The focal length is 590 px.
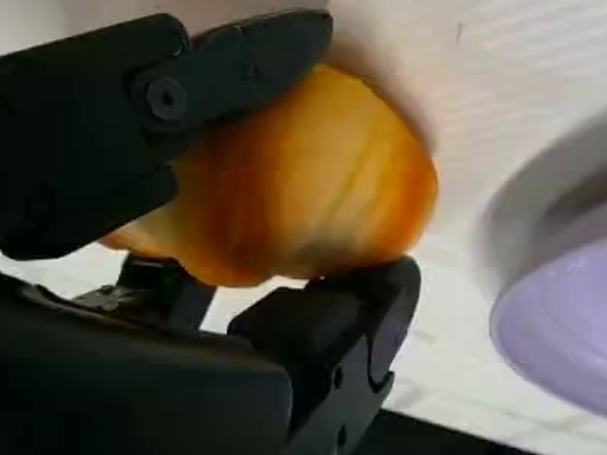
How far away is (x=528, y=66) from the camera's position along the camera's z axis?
0.432 ft

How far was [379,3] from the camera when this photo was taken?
128mm

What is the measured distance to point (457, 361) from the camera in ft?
1.044

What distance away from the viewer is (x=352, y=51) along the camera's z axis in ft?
0.467

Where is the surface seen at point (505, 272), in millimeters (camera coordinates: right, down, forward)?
(74, 17, 218)

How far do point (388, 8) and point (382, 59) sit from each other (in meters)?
0.016

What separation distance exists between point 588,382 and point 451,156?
0.128 metres

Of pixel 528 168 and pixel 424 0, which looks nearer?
pixel 424 0

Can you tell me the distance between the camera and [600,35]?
0.119m

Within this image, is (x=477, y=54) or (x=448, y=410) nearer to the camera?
(x=477, y=54)

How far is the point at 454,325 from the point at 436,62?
0.166 metres

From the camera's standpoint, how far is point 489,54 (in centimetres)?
13.2

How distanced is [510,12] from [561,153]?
0.049 meters

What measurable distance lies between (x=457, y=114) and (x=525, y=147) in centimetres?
2.1

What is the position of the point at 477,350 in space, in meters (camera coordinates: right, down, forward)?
(0.087, 0.062, 0.297)

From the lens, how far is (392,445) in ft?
2.280

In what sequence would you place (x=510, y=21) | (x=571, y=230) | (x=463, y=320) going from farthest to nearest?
1. (x=463, y=320)
2. (x=571, y=230)
3. (x=510, y=21)

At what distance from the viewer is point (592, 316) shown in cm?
21.7

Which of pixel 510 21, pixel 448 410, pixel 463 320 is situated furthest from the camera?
pixel 448 410

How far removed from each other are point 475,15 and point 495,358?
0.216 meters

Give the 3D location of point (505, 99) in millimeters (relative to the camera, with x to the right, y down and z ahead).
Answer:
(49, -31, 142)

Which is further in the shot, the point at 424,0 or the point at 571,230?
the point at 571,230

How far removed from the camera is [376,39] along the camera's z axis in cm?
13.7
